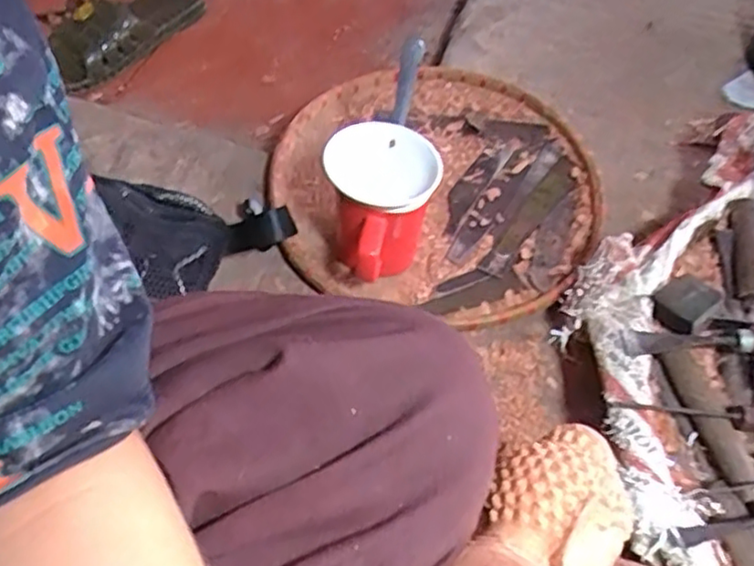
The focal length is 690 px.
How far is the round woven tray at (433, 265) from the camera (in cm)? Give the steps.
Edges: (267, 198), (603, 198)
Real size ~ 32.2 cm
Apparent size = 603 - 267 = 336 px
Distance = focal length * real size / apparent size = 690 * 32.2 / 336 = 66.1 cm
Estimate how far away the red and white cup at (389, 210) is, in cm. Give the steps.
Edges: (373, 120), (373, 281)
Real size ~ 13.0 cm
Apparent size = 281 - 120 = 161 px
Distance = focal length * real size / apparent size = 690 * 13.0 / 161 = 55.7 cm
